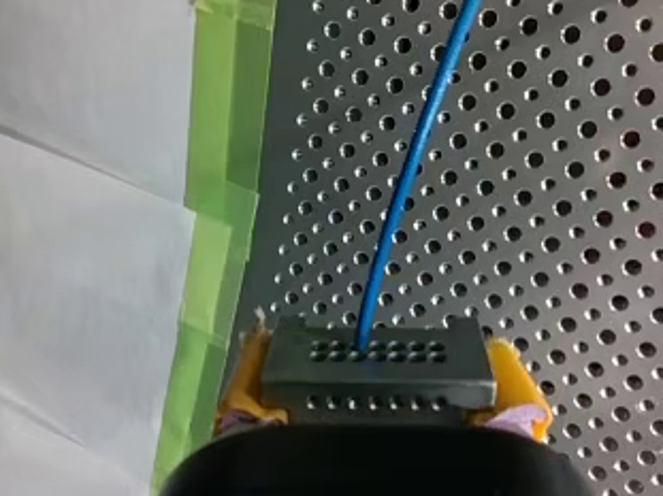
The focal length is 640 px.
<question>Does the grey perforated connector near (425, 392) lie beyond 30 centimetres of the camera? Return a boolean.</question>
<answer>False</answer>
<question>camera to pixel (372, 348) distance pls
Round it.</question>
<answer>Roughly 12 centimetres.</answer>
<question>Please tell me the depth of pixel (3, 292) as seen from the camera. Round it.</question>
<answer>Roughly 53 centimetres.</answer>
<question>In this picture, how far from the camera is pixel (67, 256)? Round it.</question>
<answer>Roughly 48 centimetres.</answer>
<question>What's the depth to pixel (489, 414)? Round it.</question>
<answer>Roughly 11 centimetres.</answer>
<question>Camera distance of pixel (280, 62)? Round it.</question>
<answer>Roughly 36 centimetres.</answer>
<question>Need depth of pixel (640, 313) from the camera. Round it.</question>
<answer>Roughly 32 centimetres.</answer>
